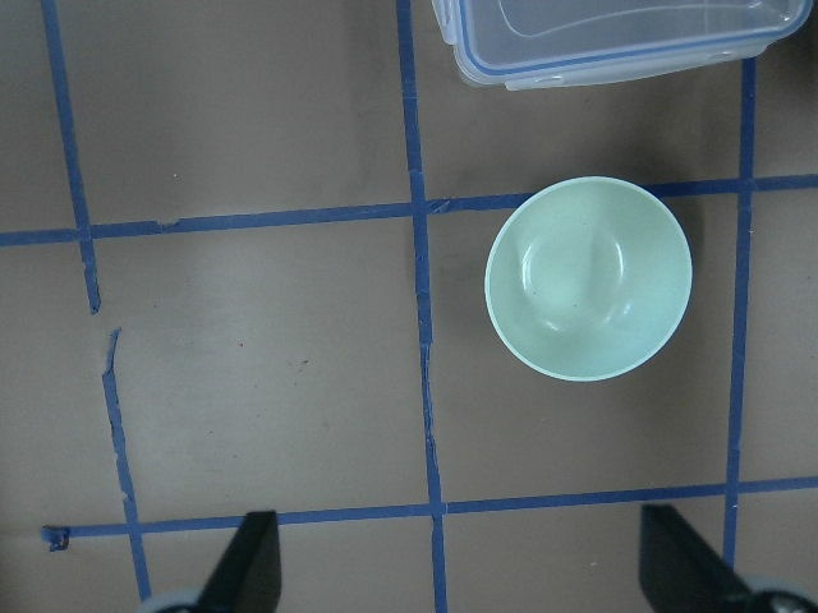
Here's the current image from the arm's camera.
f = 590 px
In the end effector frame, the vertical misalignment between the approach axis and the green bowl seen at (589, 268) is 2.1 inches up.
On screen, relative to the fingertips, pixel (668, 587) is lower.
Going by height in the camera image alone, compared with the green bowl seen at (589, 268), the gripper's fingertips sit lower.
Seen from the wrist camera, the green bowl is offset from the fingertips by 4.7 inches to the right.
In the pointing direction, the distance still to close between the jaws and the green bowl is 11.4 inches.
